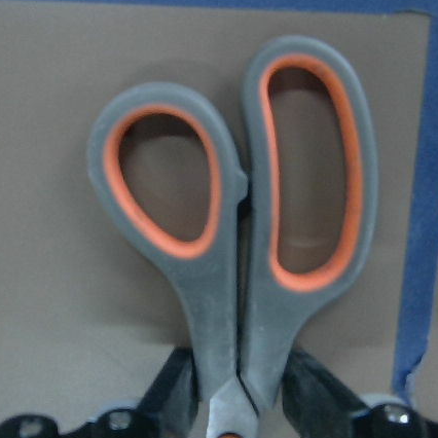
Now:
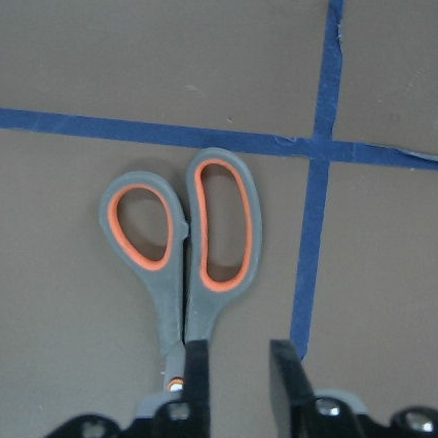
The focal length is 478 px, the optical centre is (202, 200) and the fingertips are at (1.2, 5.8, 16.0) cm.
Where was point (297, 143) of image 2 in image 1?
out of view
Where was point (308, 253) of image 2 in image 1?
[429, 185]
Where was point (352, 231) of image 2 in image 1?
out of view
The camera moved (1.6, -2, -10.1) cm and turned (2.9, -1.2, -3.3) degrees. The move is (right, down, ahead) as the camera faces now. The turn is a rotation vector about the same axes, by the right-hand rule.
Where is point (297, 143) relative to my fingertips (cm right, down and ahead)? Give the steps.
In image 1: out of view, so can't triangulate
Estimated depth ≈ 23.2 cm
Right of the camera = (x - centre x) × depth / focal length = (297 - 202) × 23.2 / 478 = 4.6 cm
Down from the camera = (y - centre y) × depth / focal length = (143 - 200) × 23.2 / 478 = -2.8 cm
Offset = (right, down, depth) - fingertips = (4.6, -2.8, 23.2) - (1.2, 5.8, 16.0) = (3.4, -8.6, 7.2) cm
Between the fingers? no
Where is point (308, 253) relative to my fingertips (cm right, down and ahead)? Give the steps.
In image 1: (429, 185)
Lens distortion: small
Corrected for the turn = (429, 185) rotated by (-2.9, 1.2, 3.3) degrees = (441, 223)
Disparity in x = 441 - 308 = 133 px
Pixels from centre = 441 - 202 = 239 px
Depth = (focal length × move right - pixels from centre × move ahead) / disparity = (478 × 1.6 - 239 × (-10.1)) / 133 = (764.8 - (-2413.9)) / 133 = 3178.7 / 133 = 23.9 cm
Right of the camera = (x - centre x) × depth / focal length = (308 - 202) × 23.9 / 478 = 5.3 cm
Down from the camera = (y - centre y) × depth / focal length = (253 - 200) × 23.9 / 478 = 2.6 cm
Offset = (right, down, depth) - fingertips = (5.3, 2.6, 23.9) - (1.2, 5.8, 16.0) = (4.1, -3.2, 7.9) cm
Between the fingers? no
